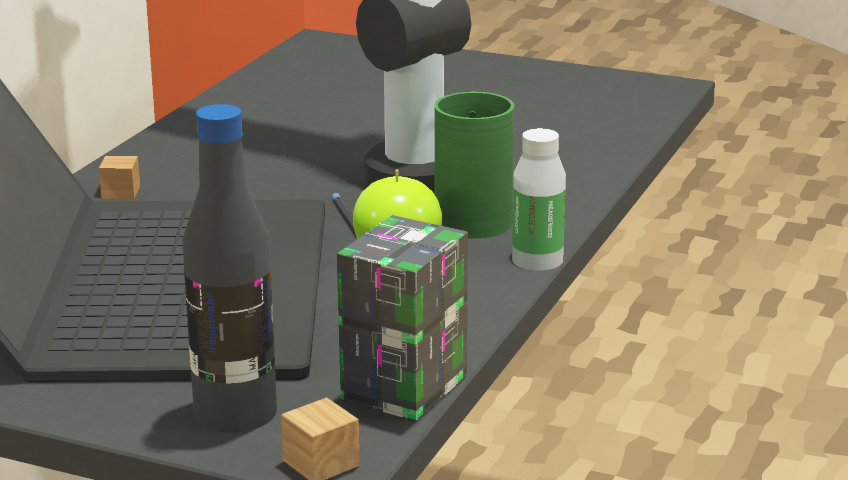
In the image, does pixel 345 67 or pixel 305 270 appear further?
pixel 345 67

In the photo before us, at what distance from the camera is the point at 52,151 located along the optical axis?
1569 millimetres

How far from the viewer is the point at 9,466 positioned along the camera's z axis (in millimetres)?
2073

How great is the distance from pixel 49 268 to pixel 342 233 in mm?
266

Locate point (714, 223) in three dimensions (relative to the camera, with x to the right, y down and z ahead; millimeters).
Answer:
(563, -32, 3390)

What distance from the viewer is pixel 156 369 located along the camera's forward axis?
4.285 feet

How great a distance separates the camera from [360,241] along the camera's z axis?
4.104 feet

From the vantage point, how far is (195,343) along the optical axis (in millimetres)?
1225

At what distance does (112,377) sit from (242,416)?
12.7 cm

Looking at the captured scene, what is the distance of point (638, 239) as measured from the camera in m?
3.324

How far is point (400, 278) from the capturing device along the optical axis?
3.982 ft

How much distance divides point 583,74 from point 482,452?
2.788 feet

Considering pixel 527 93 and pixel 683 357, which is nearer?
pixel 527 93

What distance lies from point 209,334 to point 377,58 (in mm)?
442

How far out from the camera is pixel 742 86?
411.2 cm

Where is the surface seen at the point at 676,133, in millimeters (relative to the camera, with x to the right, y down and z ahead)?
(259, -109, 1795)

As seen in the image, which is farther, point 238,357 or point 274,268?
point 274,268
